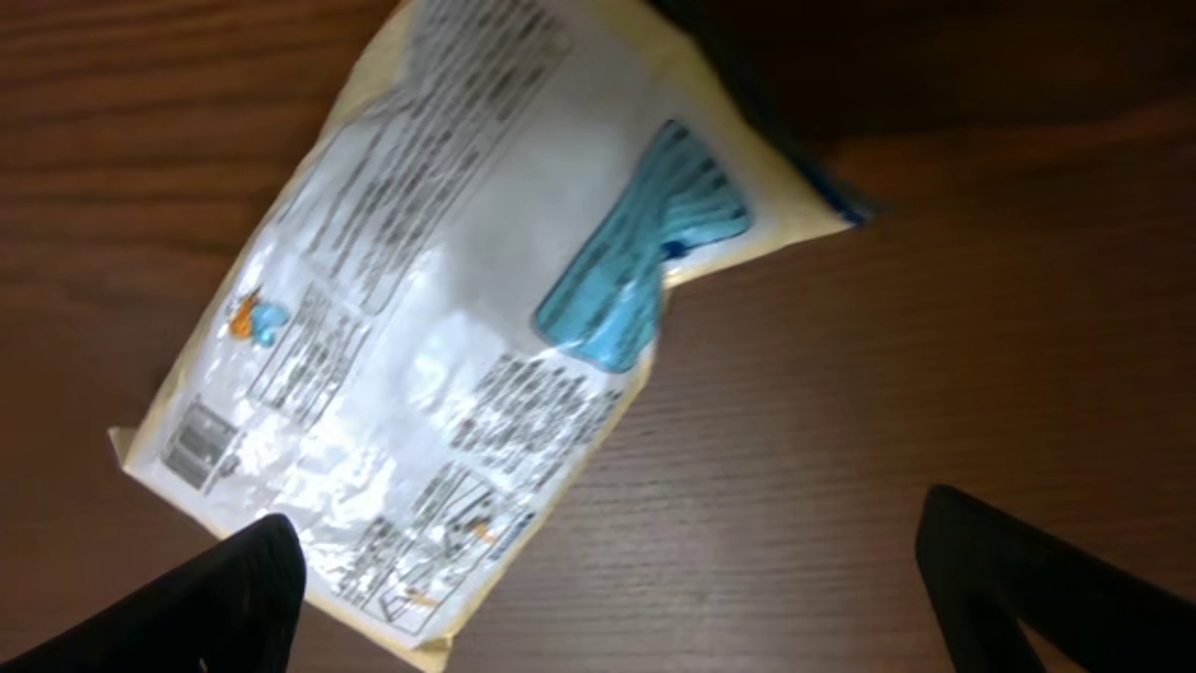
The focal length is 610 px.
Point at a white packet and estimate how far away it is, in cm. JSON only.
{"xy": [537, 176], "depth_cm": 13.8}
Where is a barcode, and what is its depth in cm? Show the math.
Pixel: (206, 432)
Endpoints: (175, 430), (220, 461)
Size in pixels = sqrt((220 - 175)^2 + (461 - 430)^2) = 55 px
Actual size: about 1.5 cm
Depth = focal length * actual size / size in pixels = 610 * 1.5 / 55 = 16.6 cm
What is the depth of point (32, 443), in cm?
22.4
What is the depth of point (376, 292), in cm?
14.8
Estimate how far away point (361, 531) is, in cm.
17.8
